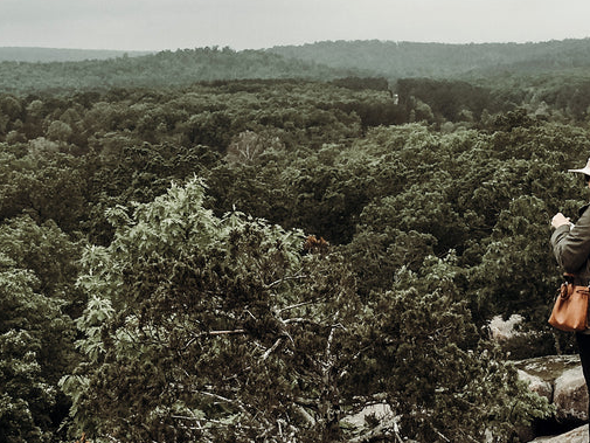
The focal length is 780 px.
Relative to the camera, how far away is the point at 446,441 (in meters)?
6.86

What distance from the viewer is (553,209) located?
4040 cm

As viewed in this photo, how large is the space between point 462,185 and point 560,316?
46643 millimetres

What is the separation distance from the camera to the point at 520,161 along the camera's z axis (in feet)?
166

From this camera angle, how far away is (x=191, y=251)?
7.38m

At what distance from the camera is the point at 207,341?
23.5 ft

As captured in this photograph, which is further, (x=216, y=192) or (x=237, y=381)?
(x=216, y=192)

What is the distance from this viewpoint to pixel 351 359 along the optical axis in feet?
22.5

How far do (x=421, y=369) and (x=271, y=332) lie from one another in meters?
1.40

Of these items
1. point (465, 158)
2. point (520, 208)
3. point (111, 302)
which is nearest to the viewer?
point (111, 302)

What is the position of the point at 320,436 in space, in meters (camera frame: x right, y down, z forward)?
(0.23, 1.91, 6.85)

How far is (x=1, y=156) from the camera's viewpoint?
72452 mm

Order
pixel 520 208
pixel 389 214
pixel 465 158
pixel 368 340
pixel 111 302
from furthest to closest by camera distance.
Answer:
pixel 465 158 → pixel 389 214 → pixel 520 208 → pixel 111 302 → pixel 368 340

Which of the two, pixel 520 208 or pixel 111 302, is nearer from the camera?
pixel 111 302

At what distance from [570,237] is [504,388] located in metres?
1.74

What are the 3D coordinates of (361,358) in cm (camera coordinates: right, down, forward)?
(60, 122, 689)

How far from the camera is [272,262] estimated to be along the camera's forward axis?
7499 millimetres

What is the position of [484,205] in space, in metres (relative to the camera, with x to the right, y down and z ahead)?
(12.07, -1.03, 49.15)

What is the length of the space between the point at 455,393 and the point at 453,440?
42cm

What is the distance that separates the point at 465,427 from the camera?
22.5 feet

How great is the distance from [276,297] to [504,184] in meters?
42.9

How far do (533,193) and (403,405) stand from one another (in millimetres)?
41357

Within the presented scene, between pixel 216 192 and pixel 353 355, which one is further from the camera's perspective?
pixel 216 192
